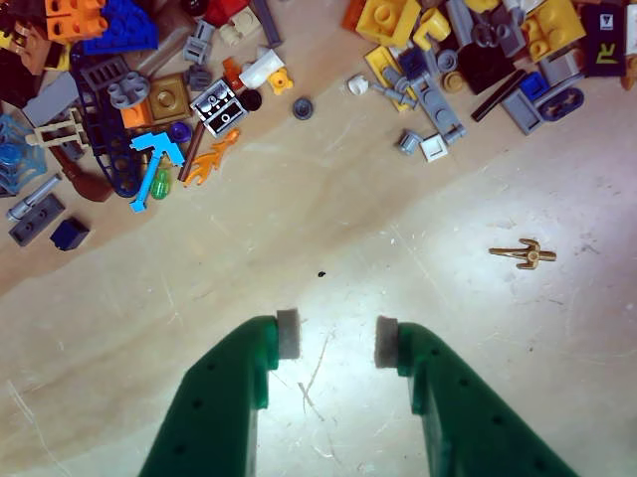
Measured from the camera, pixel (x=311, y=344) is 0.18 m away.
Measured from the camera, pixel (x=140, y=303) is 0.19 m away.
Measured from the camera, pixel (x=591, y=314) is 0.15 m away.
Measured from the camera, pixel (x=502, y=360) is 0.16 m away.
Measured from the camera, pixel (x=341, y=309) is 0.17 m away.
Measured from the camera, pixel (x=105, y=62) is 0.15 m away.
